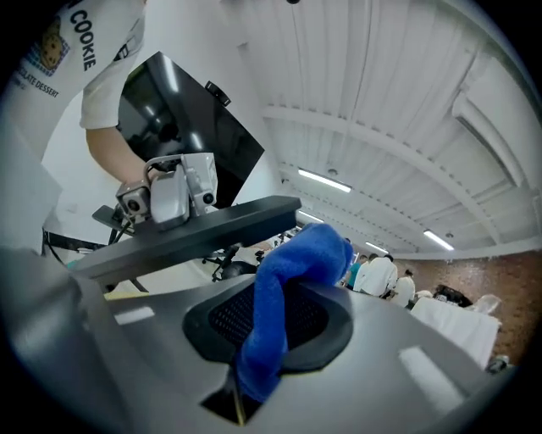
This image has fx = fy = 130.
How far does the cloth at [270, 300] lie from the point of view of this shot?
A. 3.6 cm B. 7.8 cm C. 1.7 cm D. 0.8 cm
B
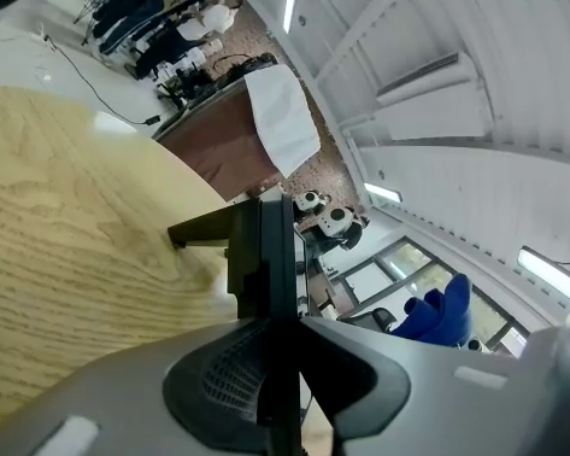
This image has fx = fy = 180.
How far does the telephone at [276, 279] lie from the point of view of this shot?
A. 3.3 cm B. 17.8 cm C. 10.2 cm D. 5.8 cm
C
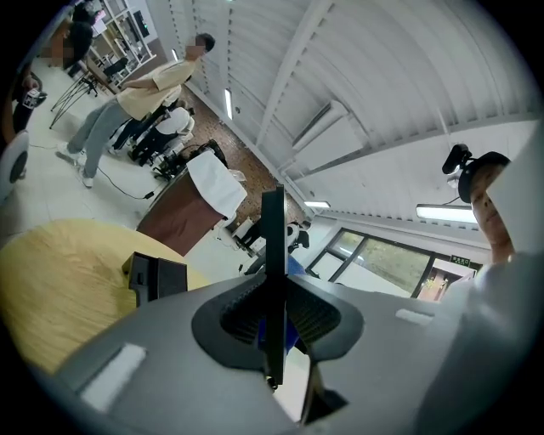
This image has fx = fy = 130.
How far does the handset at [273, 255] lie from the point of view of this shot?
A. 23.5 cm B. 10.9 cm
B
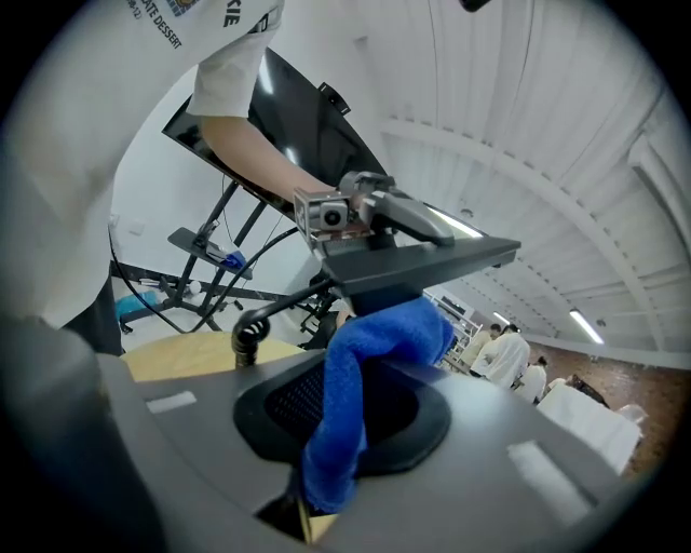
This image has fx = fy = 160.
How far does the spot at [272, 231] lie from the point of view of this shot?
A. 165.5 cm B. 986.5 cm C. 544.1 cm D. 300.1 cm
A
